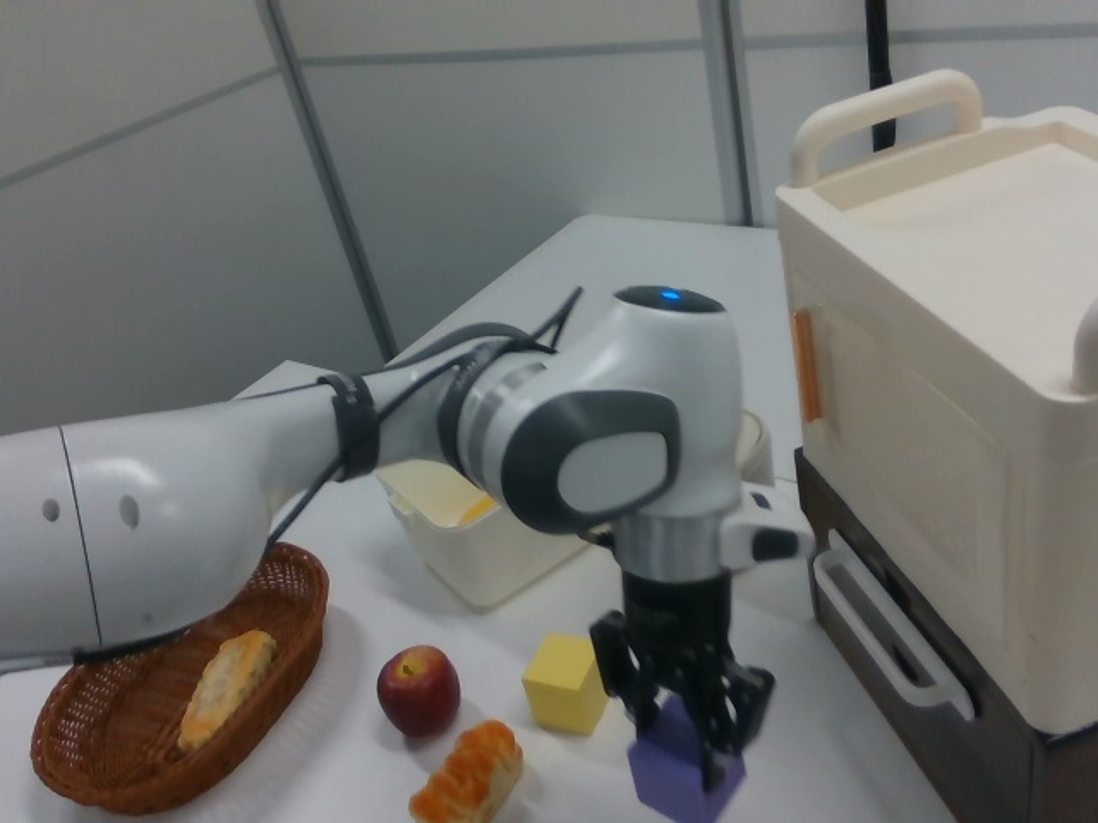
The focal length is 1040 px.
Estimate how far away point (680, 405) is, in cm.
60.9
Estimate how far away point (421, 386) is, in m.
0.658
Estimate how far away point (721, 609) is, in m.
0.685
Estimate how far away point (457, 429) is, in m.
0.627
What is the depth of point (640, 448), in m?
0.586
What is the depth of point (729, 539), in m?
0.653
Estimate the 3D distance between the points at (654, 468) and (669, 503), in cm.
4.9
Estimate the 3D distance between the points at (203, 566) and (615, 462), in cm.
22.5
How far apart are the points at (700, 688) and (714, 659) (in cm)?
2.9
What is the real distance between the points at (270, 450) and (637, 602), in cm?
26.3
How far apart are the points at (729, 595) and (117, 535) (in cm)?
39.3
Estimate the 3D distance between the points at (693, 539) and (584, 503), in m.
0.098
